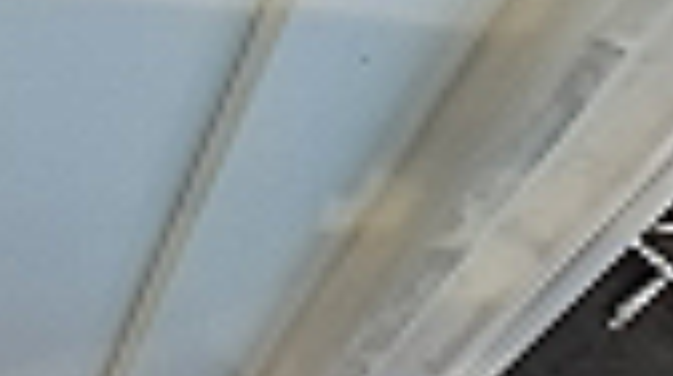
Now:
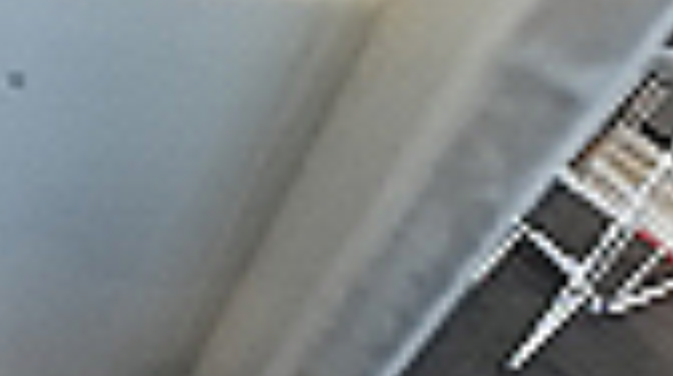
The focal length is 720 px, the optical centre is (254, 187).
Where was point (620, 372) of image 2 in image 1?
out of view
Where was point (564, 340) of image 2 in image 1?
out of view
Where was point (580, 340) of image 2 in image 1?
out of view
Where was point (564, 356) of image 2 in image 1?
out of view
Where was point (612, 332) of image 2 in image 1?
out of view
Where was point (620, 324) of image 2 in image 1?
out of view
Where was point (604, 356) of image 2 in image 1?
out of view
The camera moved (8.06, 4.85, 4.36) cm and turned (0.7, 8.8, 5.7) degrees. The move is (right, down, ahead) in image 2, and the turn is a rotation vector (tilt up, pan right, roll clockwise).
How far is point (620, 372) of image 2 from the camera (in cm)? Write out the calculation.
Same point in image 1: out of view, so can't triangulate
Estimated depth: about 185.1 cm
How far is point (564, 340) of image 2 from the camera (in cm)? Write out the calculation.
Same point in image 1: out of view, so can't triangulate
Estimated depth: about 187.2 cm
